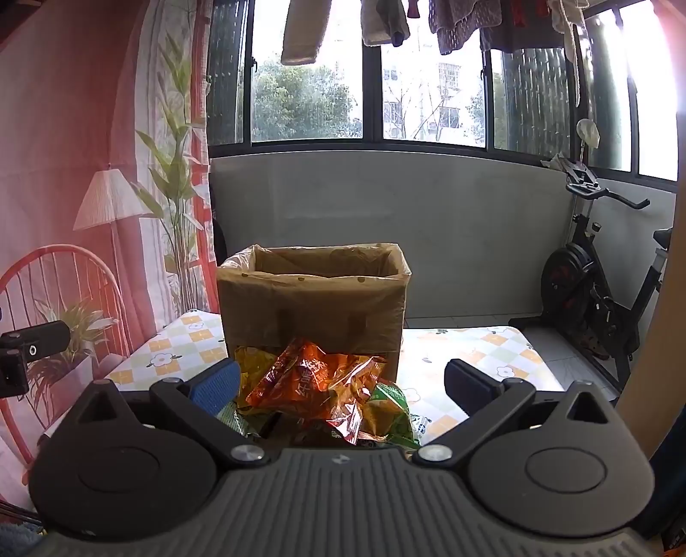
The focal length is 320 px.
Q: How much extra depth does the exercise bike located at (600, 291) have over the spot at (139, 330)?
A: 0.38 m
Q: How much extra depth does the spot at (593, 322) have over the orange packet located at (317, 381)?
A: 0.92 m
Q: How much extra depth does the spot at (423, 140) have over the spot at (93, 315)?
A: 1.18 m
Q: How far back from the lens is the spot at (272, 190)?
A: 1.67 m
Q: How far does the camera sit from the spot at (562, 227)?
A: 1.71 m
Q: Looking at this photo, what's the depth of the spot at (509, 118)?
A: 1.68 m
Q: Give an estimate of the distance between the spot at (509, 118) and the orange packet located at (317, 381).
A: 2.12 m
